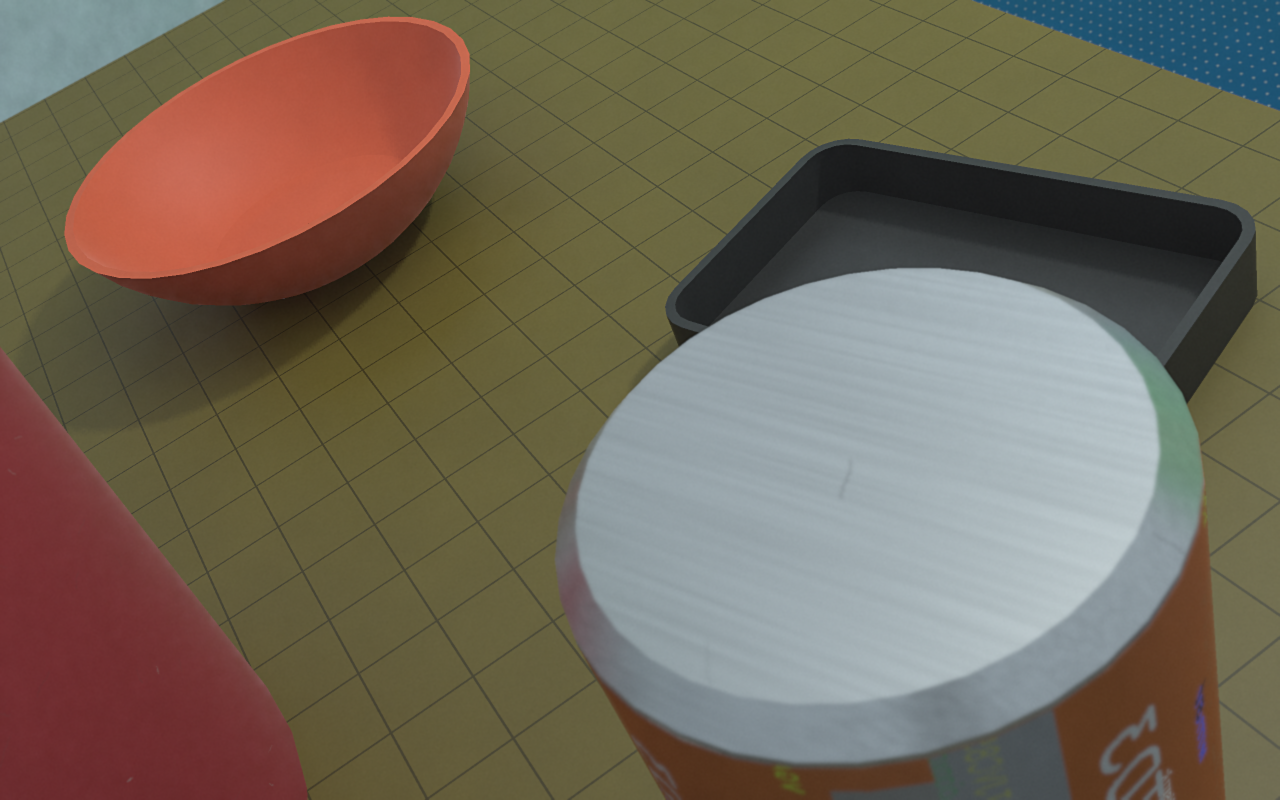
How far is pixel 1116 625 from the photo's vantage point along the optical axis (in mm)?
131

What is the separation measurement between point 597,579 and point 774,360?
0.123ft

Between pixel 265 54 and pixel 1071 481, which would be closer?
pixel 1071 481

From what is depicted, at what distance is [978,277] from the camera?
16.9 centimetres

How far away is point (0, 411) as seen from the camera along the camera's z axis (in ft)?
0.717

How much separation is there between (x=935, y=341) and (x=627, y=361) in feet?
0.652

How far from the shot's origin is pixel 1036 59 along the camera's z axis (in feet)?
1.313

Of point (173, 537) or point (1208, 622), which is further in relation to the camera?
point (173, 537)

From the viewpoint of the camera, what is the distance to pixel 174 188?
1.557ft

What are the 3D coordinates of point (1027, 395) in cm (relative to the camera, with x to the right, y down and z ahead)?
(4.3, -0.1, 15.2)

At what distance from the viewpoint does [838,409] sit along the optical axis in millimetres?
160

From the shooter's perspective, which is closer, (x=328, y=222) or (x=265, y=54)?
(x=328, y=222)

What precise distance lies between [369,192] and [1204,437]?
0.230 m

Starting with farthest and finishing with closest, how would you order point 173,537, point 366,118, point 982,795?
point 366,118, point 173,537, point 982,795

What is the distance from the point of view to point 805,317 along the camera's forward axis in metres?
0.174

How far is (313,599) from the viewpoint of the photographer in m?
0.330

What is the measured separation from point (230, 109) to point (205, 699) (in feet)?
0.956

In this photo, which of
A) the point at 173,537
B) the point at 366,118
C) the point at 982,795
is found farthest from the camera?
the point at 366,118

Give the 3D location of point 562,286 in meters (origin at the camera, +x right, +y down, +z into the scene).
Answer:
(-0.022, -0.033, 0.393)

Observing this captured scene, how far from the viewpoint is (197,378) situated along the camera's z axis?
41.9 centimetres

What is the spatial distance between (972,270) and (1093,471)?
202 millimetres

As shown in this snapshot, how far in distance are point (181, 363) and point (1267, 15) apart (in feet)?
6.270

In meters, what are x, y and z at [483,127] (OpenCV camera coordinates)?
(-0.055, -0.096, 0.479)
